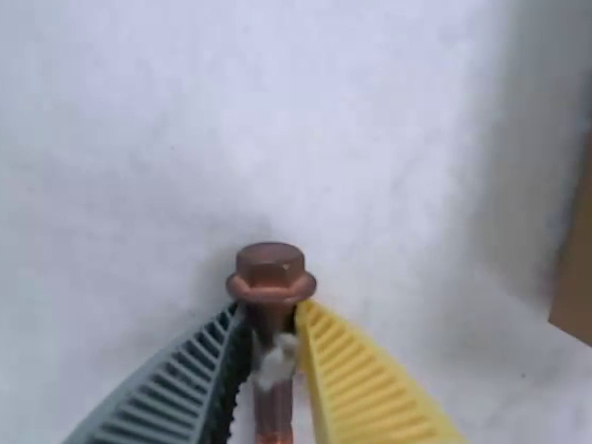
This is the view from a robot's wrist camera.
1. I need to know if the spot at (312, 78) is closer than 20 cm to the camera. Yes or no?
yes
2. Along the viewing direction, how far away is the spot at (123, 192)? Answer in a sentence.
That's 13.0 cm.
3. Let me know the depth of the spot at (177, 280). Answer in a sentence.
I'd estimate 13.6 cm.
